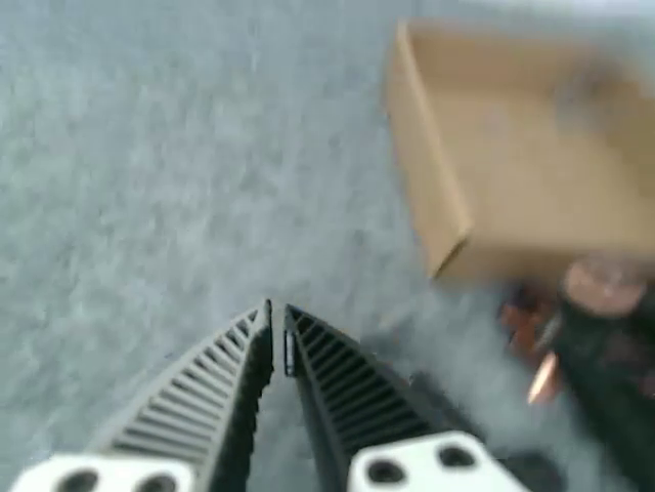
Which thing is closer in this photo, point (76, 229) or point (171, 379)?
point (171, 379)

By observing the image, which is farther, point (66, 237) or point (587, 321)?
point (66, 237)

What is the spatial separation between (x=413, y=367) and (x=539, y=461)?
2.28 inches

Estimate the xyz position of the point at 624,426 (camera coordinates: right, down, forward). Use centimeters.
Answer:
(7.9, 4.7, 12.1)

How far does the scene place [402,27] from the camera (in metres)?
0.294

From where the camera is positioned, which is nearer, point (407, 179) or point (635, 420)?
point (635, 420)

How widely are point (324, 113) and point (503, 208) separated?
4.67 inches

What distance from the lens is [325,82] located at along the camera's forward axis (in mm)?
298

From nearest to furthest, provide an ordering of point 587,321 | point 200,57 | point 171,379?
point 171,379
point 587,321
point 200,57

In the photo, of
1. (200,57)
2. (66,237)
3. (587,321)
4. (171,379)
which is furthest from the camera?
(200,57)

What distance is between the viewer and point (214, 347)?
0.338ft

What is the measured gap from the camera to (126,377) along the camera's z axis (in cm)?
17.5

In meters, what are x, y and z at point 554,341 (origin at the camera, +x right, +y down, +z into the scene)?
(0.074, 0.030, 0.150)

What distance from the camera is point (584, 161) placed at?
11.87 inches

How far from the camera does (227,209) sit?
227 millimetres

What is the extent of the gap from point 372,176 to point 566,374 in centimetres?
14.5

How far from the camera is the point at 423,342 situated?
20.1 cm

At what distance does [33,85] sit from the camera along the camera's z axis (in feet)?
0.850

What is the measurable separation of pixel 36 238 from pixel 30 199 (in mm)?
24

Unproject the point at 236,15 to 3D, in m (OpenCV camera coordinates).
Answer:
(-0.063, -0.164, 0.326)

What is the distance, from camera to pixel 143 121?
0.255m

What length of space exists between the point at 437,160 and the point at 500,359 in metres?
0.097

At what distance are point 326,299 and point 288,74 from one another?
0.164 metres
